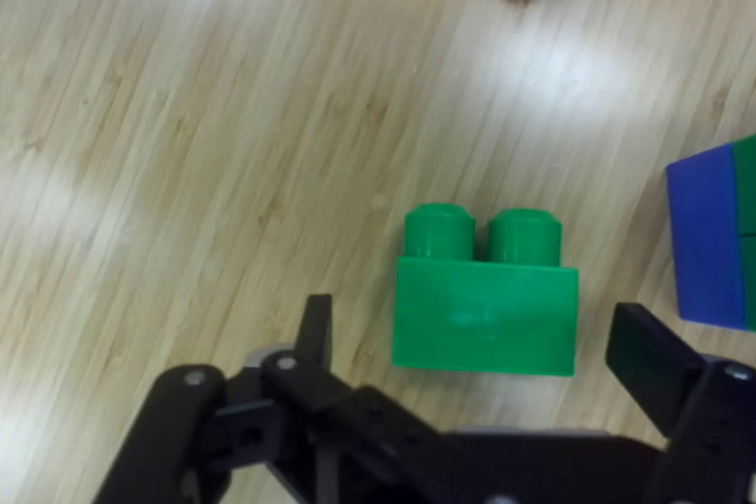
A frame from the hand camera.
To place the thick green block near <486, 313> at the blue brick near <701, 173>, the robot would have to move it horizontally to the right in the image.
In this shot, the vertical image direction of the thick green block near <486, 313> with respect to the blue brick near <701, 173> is down.
